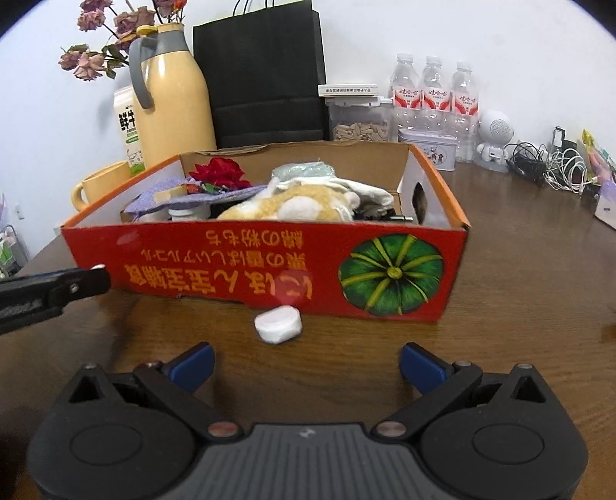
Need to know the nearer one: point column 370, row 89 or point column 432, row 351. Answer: point column 432, row 351
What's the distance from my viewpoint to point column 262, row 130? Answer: 48.7cm
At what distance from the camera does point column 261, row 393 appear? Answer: 14.4cm
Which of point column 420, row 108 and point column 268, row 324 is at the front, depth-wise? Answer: point column 268, row 324
